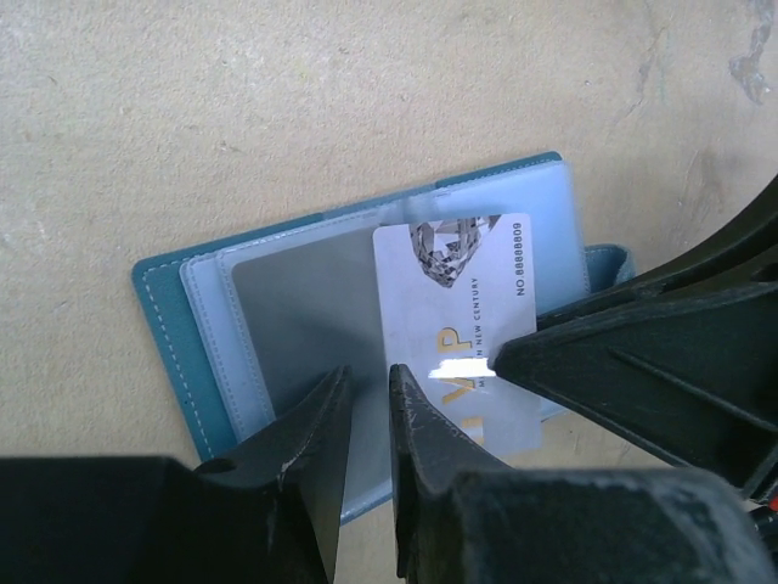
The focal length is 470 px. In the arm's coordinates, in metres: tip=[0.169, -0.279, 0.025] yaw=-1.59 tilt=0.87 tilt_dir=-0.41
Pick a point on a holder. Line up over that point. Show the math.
Holder: pixel (292, 316)
Where the gripper would land: (359, 371)
Gap right in the picture ≈ -0.022 m
Gap up in the picture ≈ 0.019 m
Picture right, in the arm's axes = (cos(yaw), sin(yaw)) = (cos(-1.59), sin(-1.59)) = (-0.019, -1.000)
Picture up, in the arm's axes = (-sin(yaw), cos(yaw)) = (1.000, -0.019)
Move = gap right × picture right + gap up × picture up = -0.022 × (-0.019, -1.000) + 0.019 × (1.000, -0.019) = (0.019, 0.022) m
Target = tip + move = (0.169, -0.279) + (0.019, 0.022) = (0.188, -0.257) m
Length of the move = √(0.019² + 0.022²) = 0.029 m
Already lined up (within 0.02 m)? 0.029 ≥ 0.02, so no
